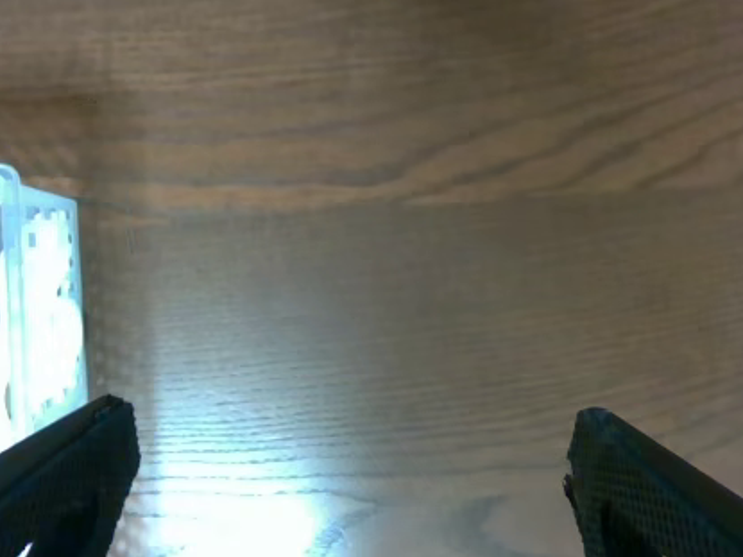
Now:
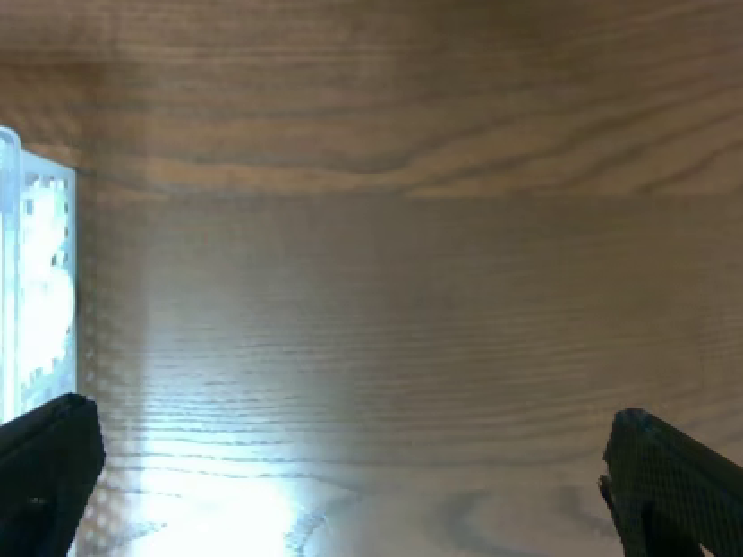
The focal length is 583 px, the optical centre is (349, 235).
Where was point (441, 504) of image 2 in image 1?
[458, 511]
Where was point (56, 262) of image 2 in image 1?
[62, 292]
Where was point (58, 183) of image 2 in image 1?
[59, 214]
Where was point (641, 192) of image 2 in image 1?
[639, 187]
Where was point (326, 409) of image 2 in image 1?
[337, 422]
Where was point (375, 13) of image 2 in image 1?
[361, 27]
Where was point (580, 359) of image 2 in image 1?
[589, 358]
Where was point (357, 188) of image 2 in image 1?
[354, 201]
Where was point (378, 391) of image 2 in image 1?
[388, 401]
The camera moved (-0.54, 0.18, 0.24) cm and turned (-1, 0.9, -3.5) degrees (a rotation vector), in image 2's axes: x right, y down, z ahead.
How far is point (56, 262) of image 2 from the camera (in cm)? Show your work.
Same point in image 1: (62, 292)
Lens distortion: small
Without the rotation = (62, 292) rotated by (1, -0.9, 3.5) degrees = (48, 264)
Shift in x = 48 - 56 = -8 px, too small to triangulate
Estimated depth: about 32.1 cm
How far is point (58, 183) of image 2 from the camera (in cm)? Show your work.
Same point in image 1: (59, 214)
Lens distortion: small
Without the rotation = (59, 214) rotated by (1, -0.9, 3.5) degrees = (49, 185)
Shift in x = 49 - 58 = -9 px, too small to triangulate
Estimated depth: about 31.5 cm
